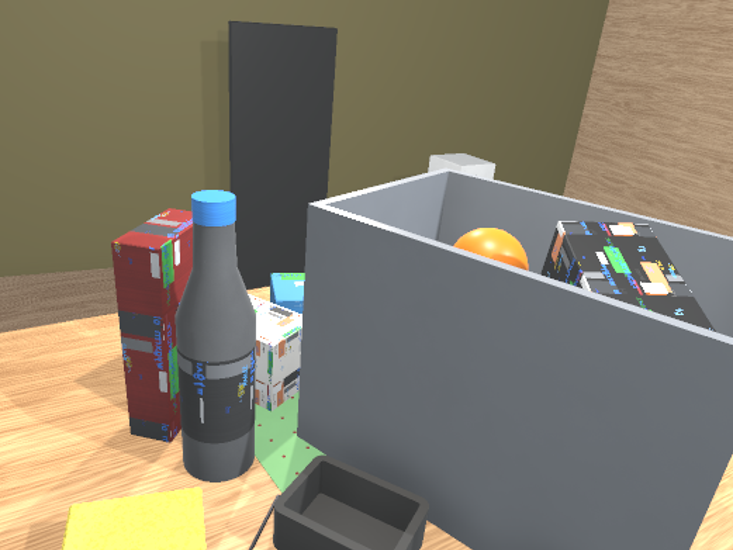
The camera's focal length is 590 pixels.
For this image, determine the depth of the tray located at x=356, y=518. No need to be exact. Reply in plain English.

Roughly 44 centimeters.

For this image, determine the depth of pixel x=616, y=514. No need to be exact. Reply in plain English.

Roughly 35 centimeters.

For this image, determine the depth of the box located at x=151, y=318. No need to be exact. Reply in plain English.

Roughly 46 centimeters.

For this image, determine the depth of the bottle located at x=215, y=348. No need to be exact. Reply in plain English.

Roughly 42 centimeters.

